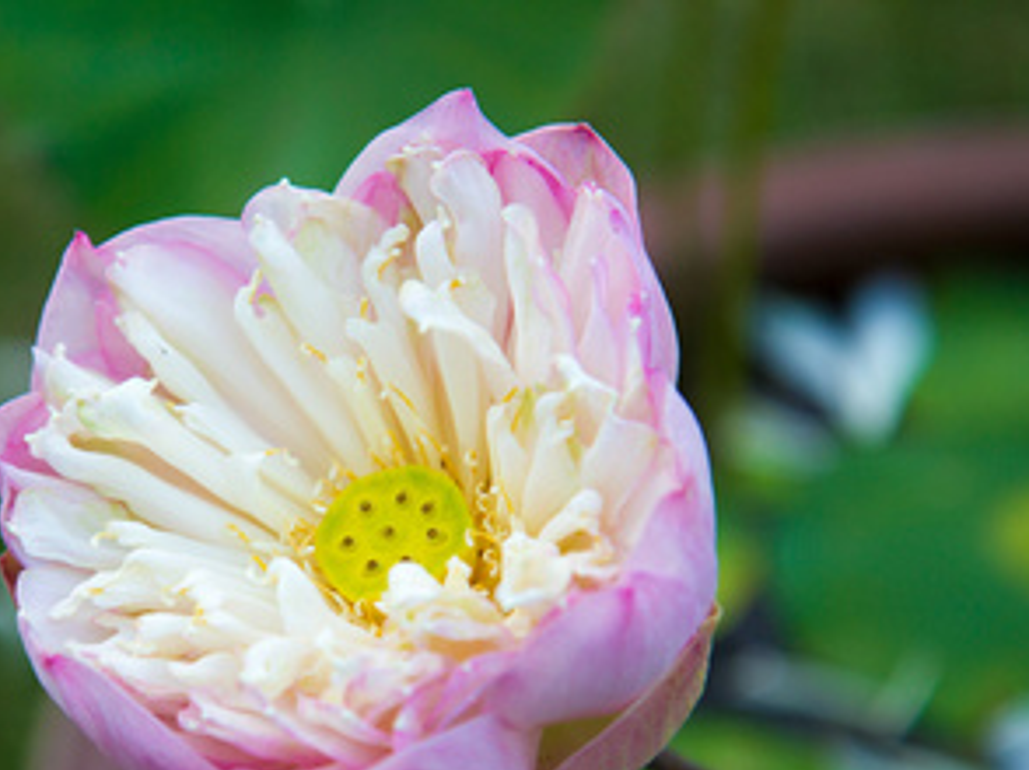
Guess how far the lotus flower is from the lens. (Unit: metres) Number only.
Answer: 0.474
how far away is the yellow seed pod from the camera in this shot
(Unit: metres) Number only.
Answer: 0.474
How far does the camera sit from the point at (883, 614) in metres? Number only.
Answer: 0.758
Which is the closer of the two, the green leaf located at (950, 561) or the point at (271, 250)?
Answer: point at (271, 250)
Which sits in front relative to the camera, the point at (222, 428) or the point at (855, 285)?
Answer: point at (222, 428)
How far does the yellow seed pod located at (393, 530) sit from the lotus flower located at (365, 505) in metres? Number only.
Answer: 0.007
What's the 3D distance the green leaf located at (950, 561) to the point at (883, 614) in metres? Number only.
Answer: 0.027
